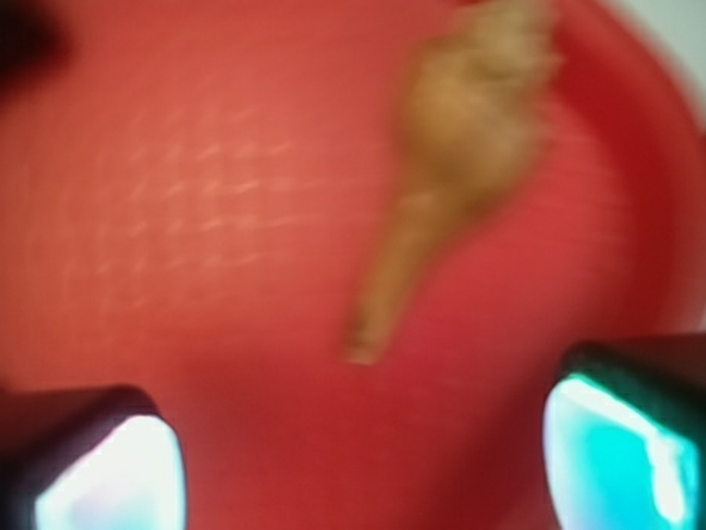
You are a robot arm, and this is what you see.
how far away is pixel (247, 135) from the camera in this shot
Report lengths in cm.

~12.2 cm

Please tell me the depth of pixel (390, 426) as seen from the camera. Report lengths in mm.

~125 mm

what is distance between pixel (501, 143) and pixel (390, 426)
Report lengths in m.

~0.074 m

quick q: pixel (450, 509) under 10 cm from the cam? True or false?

false

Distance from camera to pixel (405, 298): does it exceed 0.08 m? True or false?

true

